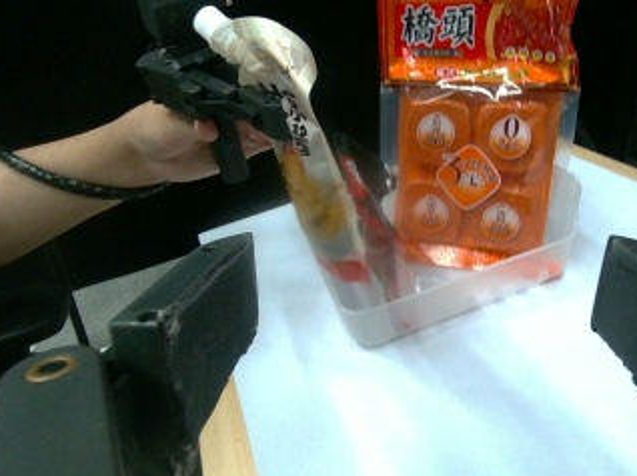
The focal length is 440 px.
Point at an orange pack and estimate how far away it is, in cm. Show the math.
Pixel: (477, 57)
Edge pixels: (398, 134), (568, 130)
Apparent size = √((568 − 398)² + (134 − 130)²) = 170 px
Actual size ≈ 15.4 cm
Depth = focal length × actual size ÷ apparent size = 440 × 15.4 ÷ 170 = 39.9 cm
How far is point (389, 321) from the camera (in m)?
0.357
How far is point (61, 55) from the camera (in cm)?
95.2
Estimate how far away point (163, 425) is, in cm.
6.6
